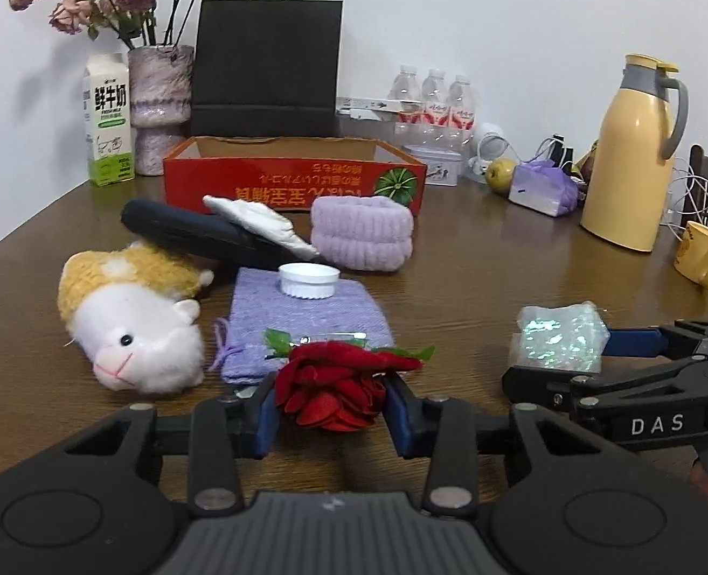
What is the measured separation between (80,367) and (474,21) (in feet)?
2.988

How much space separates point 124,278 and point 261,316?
3.34 inches

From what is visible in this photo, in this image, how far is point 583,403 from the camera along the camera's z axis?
13.4 cm

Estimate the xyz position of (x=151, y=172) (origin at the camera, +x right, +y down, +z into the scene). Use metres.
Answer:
(-0.363, -0.208, 0.639)

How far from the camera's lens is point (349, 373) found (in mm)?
129

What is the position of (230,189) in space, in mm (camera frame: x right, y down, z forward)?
(-144, -116, 450)

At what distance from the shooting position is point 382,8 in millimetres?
669

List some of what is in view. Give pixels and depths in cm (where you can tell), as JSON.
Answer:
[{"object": "vase", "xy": [159, 106], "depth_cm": 57.9}, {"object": "milk carton", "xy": [108, 128], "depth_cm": 54.6}, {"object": "purple knitted pouch", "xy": [304, 316], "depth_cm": 23.9}, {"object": "lilac towelling band", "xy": [362, 239]}, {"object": "yellow thermos jug", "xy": [629, 161], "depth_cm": 47.9}, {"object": "black paper bag", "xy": [266, 69], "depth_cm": 60.0}]

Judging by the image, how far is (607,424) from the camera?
0.125m

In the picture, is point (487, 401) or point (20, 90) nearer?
point (487, 401)

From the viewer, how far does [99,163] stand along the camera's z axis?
1.831 ft

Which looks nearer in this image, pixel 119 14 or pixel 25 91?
pixel 119 14

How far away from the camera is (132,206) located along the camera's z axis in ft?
0.784

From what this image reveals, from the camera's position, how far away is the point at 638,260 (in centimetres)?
48.7

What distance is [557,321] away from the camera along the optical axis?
0.200 metres

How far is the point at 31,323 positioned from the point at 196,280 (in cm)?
14.1

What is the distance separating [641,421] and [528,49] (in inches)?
36.22

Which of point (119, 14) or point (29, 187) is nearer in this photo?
point (119, 14)
